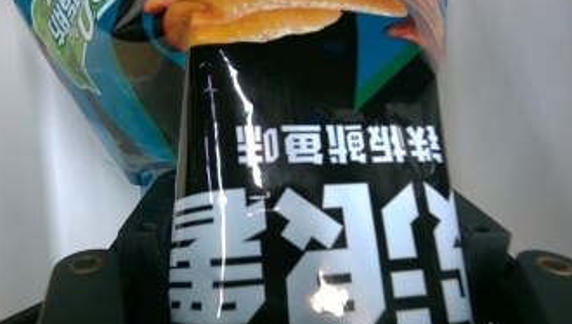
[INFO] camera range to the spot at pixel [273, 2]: 0.063 meters
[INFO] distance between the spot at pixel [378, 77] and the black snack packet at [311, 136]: 0.016 meters
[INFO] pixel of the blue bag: [80, 40]
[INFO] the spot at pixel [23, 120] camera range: 0.145 meters
